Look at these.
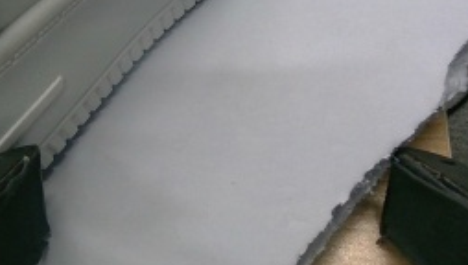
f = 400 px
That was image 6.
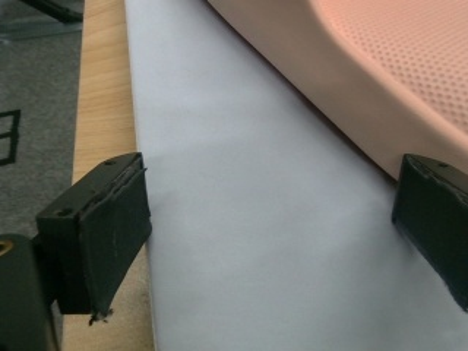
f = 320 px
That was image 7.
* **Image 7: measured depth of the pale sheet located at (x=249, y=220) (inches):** 4.3
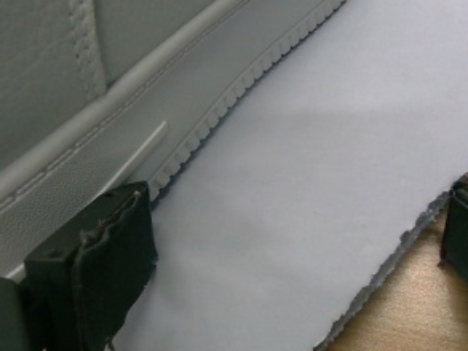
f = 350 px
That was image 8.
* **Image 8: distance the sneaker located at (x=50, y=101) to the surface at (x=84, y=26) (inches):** 0.7
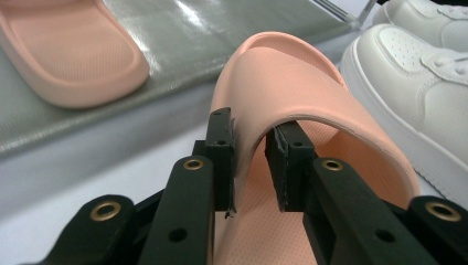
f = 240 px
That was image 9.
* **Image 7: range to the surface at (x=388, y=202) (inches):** 4.1
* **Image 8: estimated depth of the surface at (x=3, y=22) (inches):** 2.6
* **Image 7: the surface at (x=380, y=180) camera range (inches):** 4.4
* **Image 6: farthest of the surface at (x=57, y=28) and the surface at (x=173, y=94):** surface at (x=173, y=94)
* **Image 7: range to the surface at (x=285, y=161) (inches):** 4.7
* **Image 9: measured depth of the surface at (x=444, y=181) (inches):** 7.9
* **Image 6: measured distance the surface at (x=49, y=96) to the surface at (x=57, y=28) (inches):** 0.6
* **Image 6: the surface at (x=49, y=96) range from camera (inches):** 3.6
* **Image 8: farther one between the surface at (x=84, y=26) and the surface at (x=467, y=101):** surface at (x=467, y=101)
